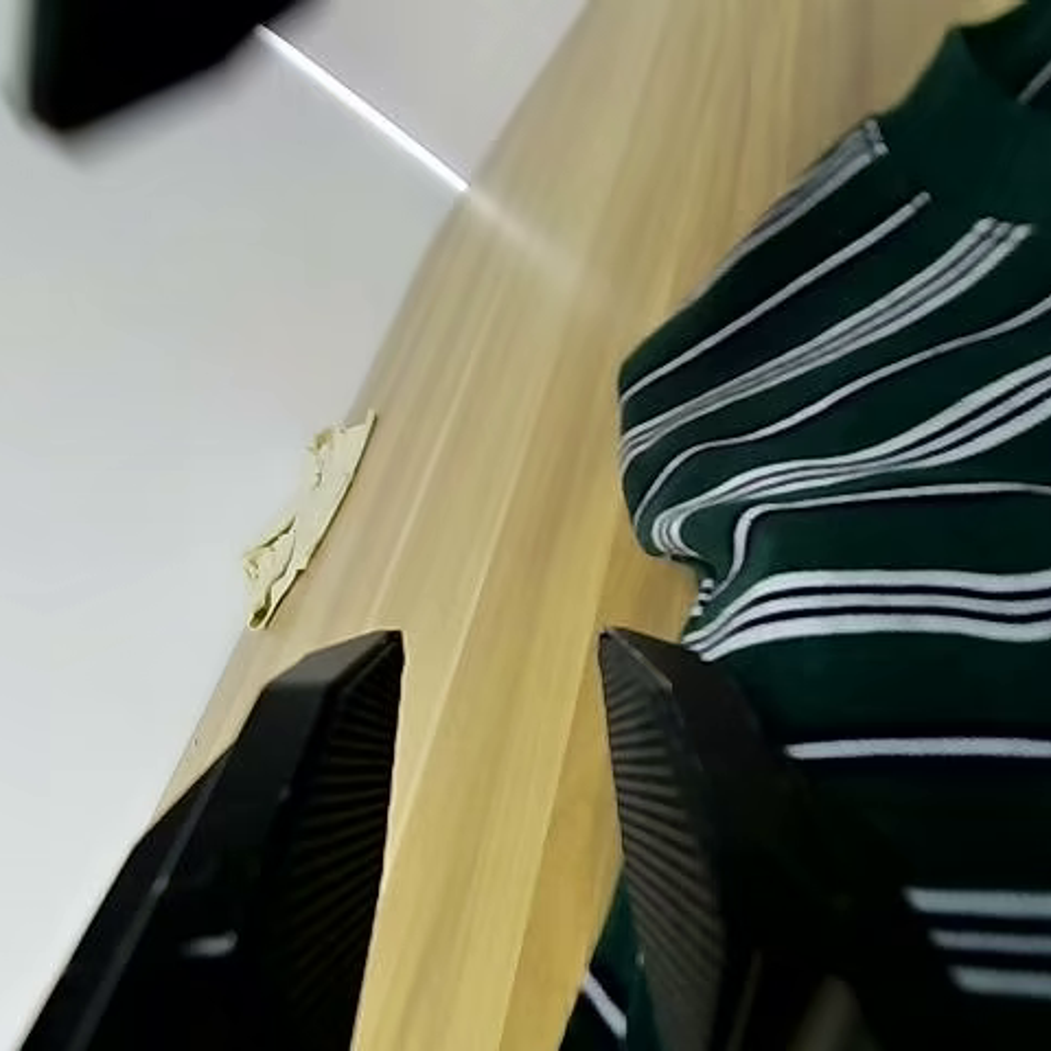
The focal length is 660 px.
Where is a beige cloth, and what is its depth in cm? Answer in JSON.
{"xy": [279, 559], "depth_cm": 66.1}
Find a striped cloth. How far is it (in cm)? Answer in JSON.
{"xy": [896, 439], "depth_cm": 12.7}
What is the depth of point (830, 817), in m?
0.06
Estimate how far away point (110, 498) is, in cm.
63.3
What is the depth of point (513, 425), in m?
0.33
